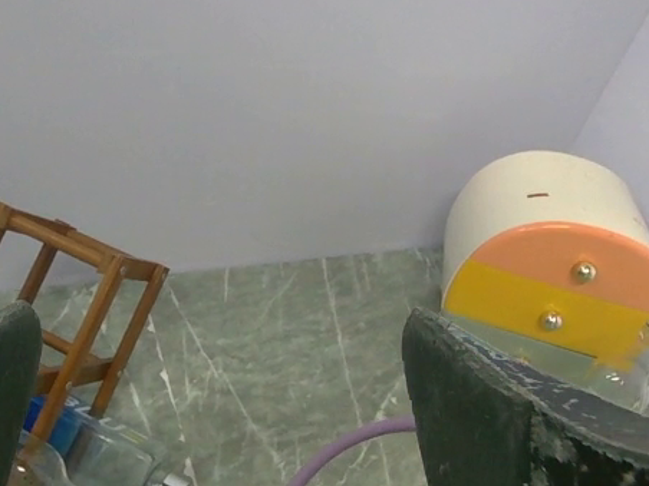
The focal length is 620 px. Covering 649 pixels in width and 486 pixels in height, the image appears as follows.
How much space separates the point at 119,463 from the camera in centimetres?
50.4

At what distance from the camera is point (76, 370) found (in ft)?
1.60

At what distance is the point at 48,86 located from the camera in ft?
1.99

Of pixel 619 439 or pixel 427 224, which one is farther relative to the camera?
pixel 427 224

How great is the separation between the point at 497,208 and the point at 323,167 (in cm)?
22.4

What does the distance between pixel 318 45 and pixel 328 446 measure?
448mm

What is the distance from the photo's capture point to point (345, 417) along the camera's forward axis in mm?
724

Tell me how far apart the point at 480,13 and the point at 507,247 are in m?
0.29

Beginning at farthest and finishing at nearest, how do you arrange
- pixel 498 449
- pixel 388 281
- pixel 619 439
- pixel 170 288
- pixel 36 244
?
1. pixel 388 281
2. pixel 170 288
3. pixel 36 244
4. pixel 498 449
5. pixel 619 439

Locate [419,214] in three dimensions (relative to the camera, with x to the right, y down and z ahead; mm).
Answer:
(140, -43, 963)

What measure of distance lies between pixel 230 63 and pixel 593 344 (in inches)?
20.52

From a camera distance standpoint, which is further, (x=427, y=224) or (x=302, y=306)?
(x=427, y=224)

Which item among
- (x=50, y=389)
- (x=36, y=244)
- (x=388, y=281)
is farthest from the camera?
(x=388, y=281)

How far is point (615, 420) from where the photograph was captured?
8.9cm

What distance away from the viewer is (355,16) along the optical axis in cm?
70.1

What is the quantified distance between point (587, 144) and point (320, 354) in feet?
1.71

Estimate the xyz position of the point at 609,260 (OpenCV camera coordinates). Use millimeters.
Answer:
(293, 18, 684)

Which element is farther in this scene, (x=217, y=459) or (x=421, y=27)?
(x=421, y=27)

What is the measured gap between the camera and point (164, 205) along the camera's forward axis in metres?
0.76

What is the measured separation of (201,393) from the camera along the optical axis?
2.288 ft

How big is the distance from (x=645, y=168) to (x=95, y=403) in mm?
769

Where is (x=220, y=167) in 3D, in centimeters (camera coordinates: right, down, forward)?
(-13.0, -9.4, 75.8)

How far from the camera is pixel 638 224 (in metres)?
0.72
